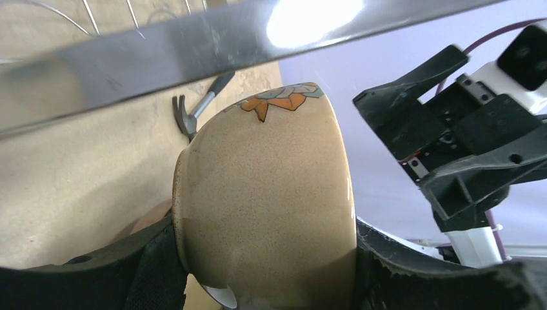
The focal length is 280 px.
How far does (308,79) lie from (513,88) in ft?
1.665

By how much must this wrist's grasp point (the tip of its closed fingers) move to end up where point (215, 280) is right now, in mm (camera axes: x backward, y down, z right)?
(54, 17, -13)

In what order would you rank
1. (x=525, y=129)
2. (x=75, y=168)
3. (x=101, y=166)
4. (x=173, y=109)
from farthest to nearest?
(x=173, y=109)
(x=101, y=166)
(x=75, y=168)
(x=525, y=129)

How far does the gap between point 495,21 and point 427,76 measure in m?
0.480

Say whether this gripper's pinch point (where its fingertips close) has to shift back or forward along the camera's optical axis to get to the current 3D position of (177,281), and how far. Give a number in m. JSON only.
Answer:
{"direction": "back", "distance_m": 0.036}

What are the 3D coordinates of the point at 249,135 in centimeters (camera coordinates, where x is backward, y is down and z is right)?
(-9.6, -0.7, -1.0)

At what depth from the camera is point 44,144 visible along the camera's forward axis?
0.203m

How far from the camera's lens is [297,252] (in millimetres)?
89

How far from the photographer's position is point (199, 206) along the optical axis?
94 millimetres

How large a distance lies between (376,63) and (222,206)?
0.639 meters

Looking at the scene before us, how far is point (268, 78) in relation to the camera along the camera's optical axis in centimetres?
61.5

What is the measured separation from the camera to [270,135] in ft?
0.312

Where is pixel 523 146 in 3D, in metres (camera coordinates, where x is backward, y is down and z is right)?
(-0.173, -0.007, 0.155)

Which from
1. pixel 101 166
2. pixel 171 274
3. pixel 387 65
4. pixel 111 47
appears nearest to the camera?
pixel 111 47

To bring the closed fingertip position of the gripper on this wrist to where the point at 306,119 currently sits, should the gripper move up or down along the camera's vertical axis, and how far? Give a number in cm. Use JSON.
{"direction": "up", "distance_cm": 3.8}

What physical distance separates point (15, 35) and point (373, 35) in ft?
0.795

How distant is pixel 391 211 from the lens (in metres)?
0.760

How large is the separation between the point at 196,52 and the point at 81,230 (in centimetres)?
21.1

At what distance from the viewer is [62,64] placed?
82mm

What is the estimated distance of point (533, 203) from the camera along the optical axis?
0.645 metres

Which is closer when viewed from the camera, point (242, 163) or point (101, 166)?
point (242, 163)

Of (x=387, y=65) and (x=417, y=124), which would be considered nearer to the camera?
(x=417, y=124)

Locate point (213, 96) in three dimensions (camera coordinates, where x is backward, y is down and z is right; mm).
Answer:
(-395, -87, -92)

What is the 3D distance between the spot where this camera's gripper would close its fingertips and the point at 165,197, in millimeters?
200

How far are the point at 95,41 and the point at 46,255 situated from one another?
19.4cm

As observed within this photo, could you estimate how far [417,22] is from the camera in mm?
94

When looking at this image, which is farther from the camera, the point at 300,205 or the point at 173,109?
the point at 173,109
